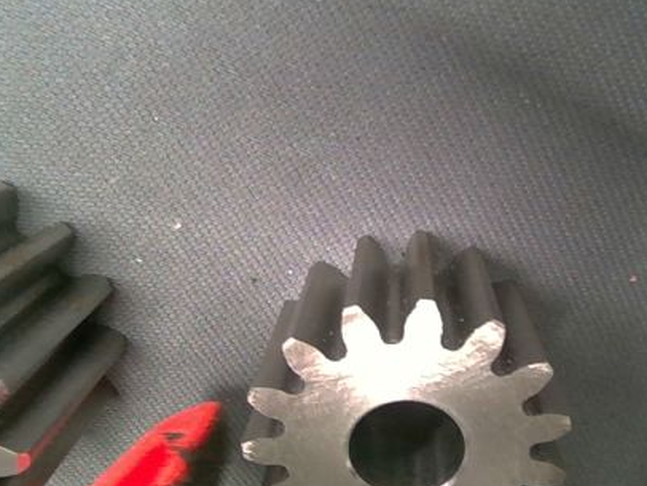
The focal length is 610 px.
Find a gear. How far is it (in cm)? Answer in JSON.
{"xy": [402, 378], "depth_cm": 7.5}
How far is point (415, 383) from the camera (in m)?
0.075
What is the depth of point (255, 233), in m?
0.094
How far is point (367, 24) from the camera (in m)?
0.083
